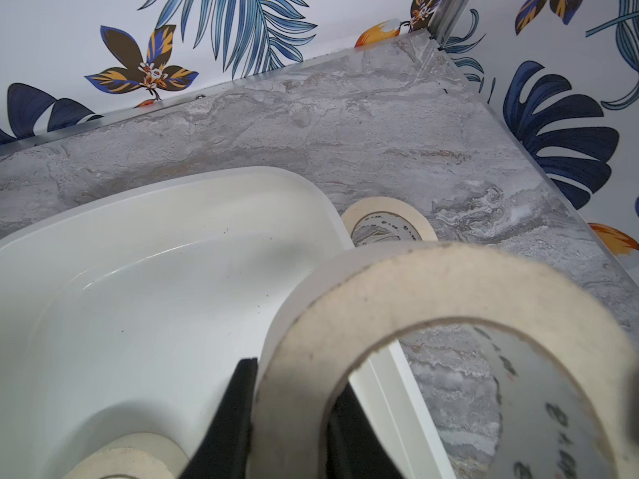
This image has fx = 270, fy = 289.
What distance separates the spot at pixel (14, 24) from the camera?
A) 162 millimetres
B) 233 millimetres
C) 112 millimetres
D) 77 millimetres

B)

Need to know if the spot at pixel (211, 261) is further from the camera than the spot at pixel (264, 114).
A) Yes
B) No

B)

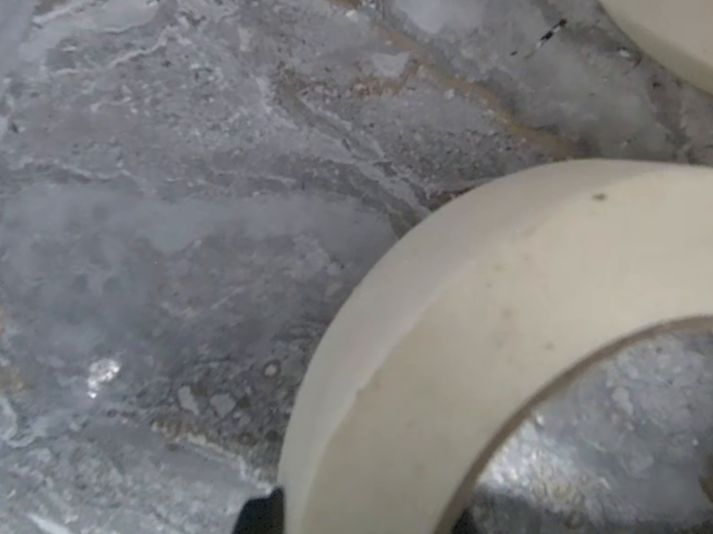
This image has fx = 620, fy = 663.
What distance separates the spot at pixel (596, 326) from the camera?
A) 269 millimetres
B) 147 millimetres
C) 43 millimetres
D) 80 millimetres

D)

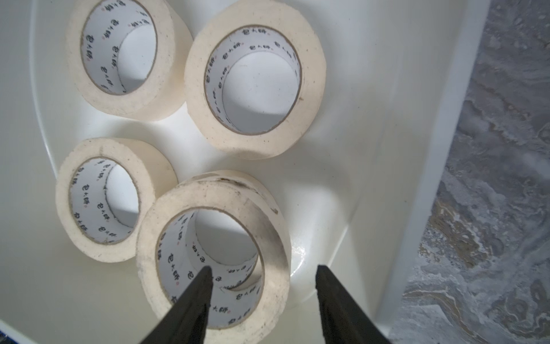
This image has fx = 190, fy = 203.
What distance separates the spot at pixel (469, 105) from the camera?
A) 168 millimetres
B) 81 millimetres

A)

